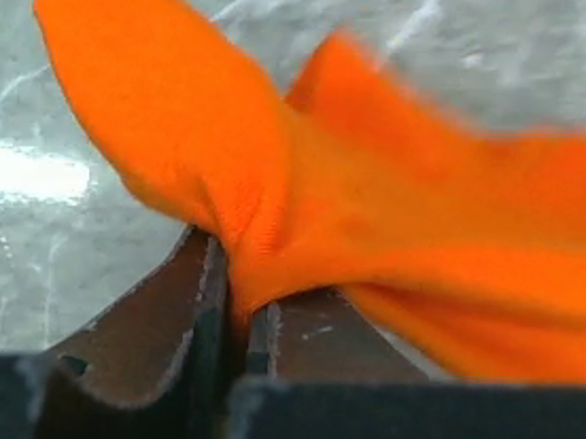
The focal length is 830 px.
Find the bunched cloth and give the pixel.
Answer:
(251,177)

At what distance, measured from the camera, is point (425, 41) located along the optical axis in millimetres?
497

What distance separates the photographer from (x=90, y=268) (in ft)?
1.433

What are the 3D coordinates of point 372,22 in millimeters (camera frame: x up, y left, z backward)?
(118, -48, -488)

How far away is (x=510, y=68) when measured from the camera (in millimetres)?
511

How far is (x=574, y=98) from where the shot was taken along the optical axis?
0.521m

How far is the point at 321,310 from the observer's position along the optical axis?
0.313 ft

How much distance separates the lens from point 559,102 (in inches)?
20.42

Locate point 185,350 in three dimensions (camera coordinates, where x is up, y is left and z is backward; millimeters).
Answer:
(-13, 11, -84)

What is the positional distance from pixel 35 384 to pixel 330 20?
46.2cm

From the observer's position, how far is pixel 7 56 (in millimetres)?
432

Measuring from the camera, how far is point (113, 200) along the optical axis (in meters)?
0.443

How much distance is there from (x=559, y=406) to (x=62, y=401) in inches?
0.91
